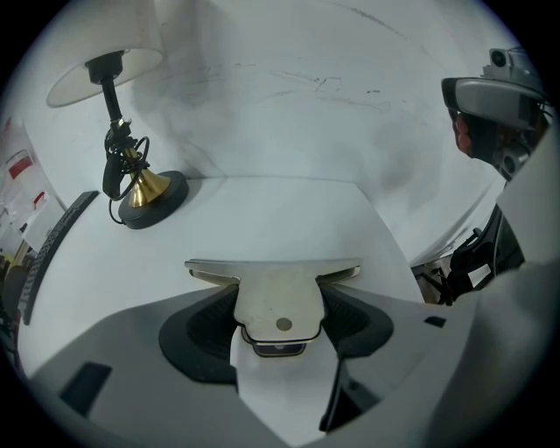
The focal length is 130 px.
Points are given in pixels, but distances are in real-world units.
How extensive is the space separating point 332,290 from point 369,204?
203 millimetres

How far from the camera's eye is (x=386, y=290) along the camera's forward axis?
11.5 cm

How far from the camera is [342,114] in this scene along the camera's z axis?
0.551 ft

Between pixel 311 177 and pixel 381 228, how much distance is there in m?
0.161

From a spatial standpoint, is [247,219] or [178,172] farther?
[178,172]

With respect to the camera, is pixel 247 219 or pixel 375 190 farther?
pixel 375 190

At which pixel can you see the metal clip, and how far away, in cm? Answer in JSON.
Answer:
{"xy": [276, 302], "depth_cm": 7.4}

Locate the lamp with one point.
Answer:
(139, 188)

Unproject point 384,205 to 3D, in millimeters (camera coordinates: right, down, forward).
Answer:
(299, -49, 317)

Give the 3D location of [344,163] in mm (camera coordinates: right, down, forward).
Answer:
(129, -119, 235)

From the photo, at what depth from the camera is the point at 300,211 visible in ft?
0.635

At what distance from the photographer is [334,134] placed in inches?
7.66

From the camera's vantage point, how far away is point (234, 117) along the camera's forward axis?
0.171 m

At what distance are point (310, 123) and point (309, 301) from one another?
0.240 meters

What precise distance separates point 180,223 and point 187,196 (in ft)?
0.214

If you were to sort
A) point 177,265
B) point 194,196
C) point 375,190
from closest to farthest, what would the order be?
point 177,265 → point 194,196 → point 375,190

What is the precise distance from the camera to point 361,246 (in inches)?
6.10

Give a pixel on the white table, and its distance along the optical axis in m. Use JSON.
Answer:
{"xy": [262, 214], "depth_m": 0.185}

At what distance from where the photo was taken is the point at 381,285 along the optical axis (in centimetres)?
12.0

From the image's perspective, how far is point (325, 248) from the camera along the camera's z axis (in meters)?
0.153
